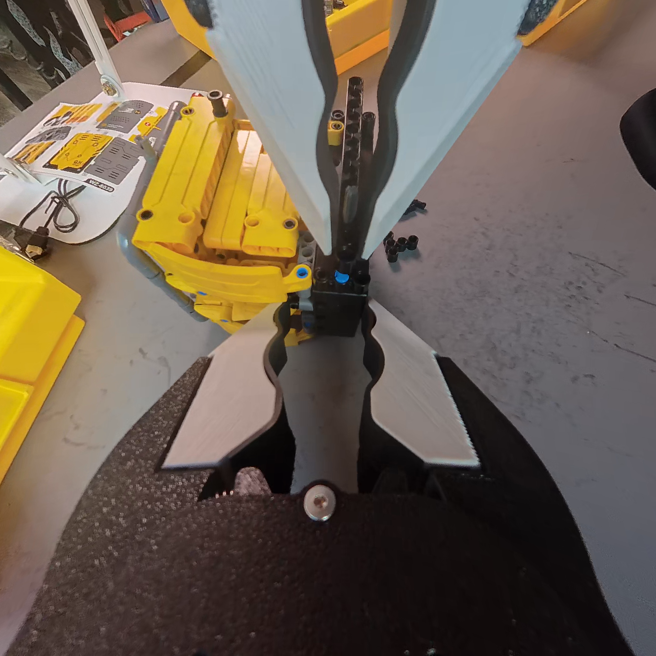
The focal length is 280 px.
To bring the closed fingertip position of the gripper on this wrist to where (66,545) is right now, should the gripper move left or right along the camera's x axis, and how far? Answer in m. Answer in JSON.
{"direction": "left", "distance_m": 0.047}

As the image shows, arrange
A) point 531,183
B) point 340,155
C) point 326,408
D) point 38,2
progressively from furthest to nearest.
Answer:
point 38,2 > point 531,183 > point 326,408 > point 340,155

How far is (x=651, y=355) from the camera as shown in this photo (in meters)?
0.157

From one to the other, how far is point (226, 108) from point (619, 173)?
0.284 meters

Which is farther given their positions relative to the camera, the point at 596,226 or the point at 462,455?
the point at 596,226

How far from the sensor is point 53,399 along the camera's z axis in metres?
0.186

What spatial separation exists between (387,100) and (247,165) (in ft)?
0.294

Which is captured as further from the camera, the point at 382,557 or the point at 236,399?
the point at 236,399

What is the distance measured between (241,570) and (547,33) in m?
0.499

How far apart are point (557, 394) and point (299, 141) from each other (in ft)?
0.594

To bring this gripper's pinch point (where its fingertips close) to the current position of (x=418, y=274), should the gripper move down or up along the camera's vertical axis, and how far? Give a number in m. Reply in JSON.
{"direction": "up", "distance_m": 0.023}

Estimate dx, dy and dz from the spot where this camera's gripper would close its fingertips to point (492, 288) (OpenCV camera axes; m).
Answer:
(0.111, -0.012, 0.032)

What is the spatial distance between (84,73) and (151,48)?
0.318ft

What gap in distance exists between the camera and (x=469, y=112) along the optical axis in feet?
0.213

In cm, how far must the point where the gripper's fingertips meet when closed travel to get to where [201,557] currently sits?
12.1

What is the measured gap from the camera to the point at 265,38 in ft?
0.180

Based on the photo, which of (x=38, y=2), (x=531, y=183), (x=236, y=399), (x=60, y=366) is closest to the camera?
(x=236, y=399)

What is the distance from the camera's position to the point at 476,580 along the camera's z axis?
43 mm

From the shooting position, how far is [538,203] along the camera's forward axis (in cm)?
20.8

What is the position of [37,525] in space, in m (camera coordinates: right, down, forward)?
(-0.164, 0.112, 0.155)

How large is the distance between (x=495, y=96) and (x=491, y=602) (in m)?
0.369

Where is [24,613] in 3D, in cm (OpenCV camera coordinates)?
(-15.4, 14.5, 14.0)

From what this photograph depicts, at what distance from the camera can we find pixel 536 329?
170 millimetres

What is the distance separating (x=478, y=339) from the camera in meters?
0.172

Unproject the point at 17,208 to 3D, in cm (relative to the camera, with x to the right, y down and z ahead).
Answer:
(-29.9, -11.6, 26.6)

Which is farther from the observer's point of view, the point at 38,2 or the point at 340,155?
the point at 38,2

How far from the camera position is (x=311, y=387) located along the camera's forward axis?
17.1 cm
